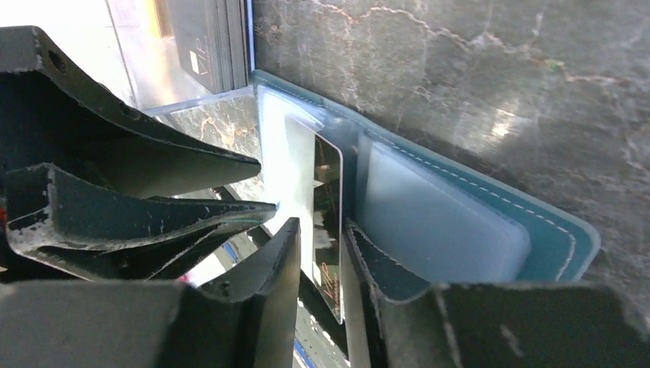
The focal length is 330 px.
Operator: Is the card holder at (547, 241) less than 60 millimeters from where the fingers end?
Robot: no
